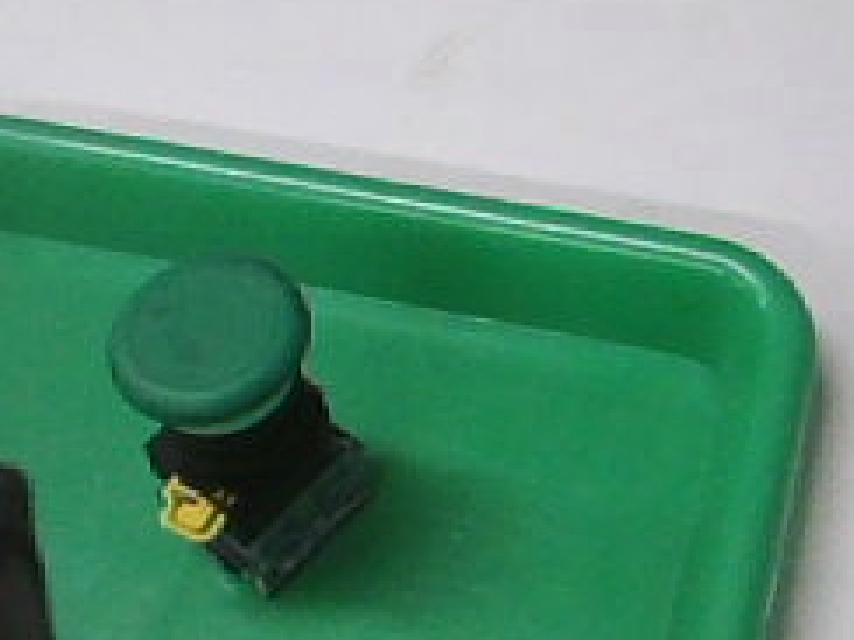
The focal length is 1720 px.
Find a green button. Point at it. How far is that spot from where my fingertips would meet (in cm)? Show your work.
Where the fingertips would meet: at (649, 575), depth ≈ 11.7 cm
Green button: at (208, 344), depth ≈ 33.4 cm
Forward = object depth − fingertip depth = 33.4 − 11.7 = 21.7 cm
Right of the fingertips ≈ -8.0 cm
Down from the fingertips ≈ 1.5 cm
Distance = √(forward² + right² + down²) = √(21.7² + (-8.0)² + 1.5²) = 23.2 cm
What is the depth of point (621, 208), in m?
0.45
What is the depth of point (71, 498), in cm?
40.0
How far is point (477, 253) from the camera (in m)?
0.42
